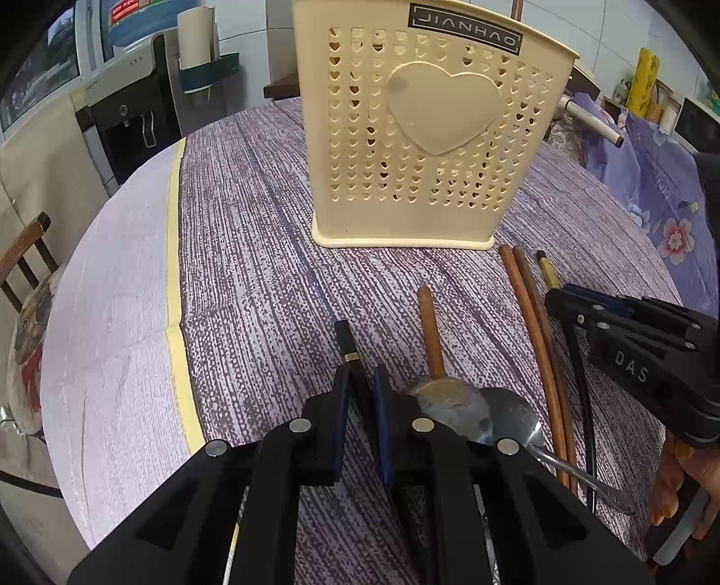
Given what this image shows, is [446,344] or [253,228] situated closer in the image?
[446,344]

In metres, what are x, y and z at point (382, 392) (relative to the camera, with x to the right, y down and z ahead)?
(0.008, 0.033, 0.098)

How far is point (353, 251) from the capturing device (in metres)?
0.18

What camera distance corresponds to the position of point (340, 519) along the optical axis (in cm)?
9.1

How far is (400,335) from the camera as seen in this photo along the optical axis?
0.474ft

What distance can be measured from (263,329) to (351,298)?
0.170ft

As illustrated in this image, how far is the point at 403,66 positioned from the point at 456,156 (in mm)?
58

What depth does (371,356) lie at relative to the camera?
13.7cm

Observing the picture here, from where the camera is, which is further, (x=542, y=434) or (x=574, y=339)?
(x=574, y=339)

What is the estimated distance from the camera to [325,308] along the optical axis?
0.498 ft

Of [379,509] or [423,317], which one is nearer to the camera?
[379,509]

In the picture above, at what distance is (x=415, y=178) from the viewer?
0.459ft

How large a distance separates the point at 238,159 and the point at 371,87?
0.722ft

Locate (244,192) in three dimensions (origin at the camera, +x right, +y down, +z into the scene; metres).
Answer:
(-0.104, -0.098, 0.216)

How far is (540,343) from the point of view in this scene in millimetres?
139

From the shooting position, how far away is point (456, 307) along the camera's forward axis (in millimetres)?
156

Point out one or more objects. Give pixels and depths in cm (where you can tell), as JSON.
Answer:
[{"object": "cream utensil holder", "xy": [428, 135], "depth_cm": 11.4}, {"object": "wooden chair", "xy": [23, 261]}, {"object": "single brown chopstick", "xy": [430, 329], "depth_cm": 14.5}, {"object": "black chopstick", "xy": [345, 342], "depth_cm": 14.0}]

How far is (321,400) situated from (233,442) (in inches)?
2.26
